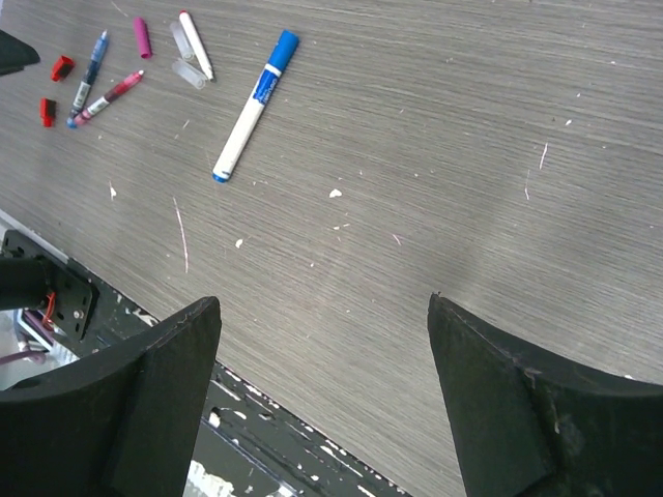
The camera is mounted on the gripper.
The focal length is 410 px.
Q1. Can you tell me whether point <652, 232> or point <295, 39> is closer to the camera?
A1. point <652, 232>

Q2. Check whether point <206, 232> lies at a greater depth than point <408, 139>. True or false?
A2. True.

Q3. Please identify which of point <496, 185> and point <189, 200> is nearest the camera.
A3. point <496, 185>

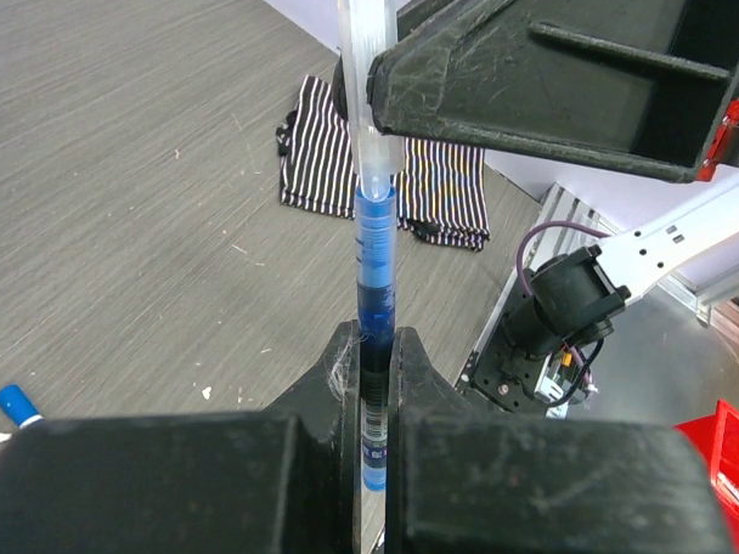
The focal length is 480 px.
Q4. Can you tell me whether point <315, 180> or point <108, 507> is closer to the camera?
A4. point <108, 507>

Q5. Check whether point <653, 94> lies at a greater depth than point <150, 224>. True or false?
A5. False.

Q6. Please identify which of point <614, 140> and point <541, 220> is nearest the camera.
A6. point <614, 140>

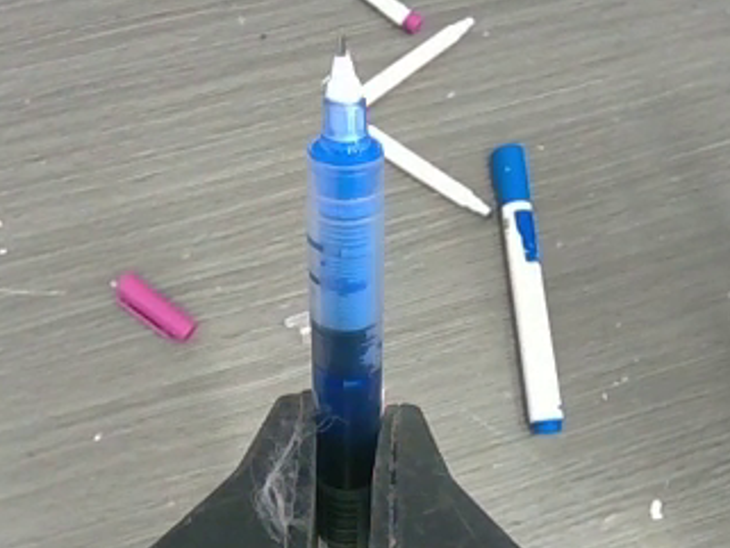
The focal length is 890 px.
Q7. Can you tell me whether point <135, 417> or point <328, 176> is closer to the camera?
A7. point <328, 176>

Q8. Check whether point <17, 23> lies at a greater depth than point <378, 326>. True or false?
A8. True.

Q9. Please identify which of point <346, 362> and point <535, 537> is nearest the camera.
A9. point <346, 362>

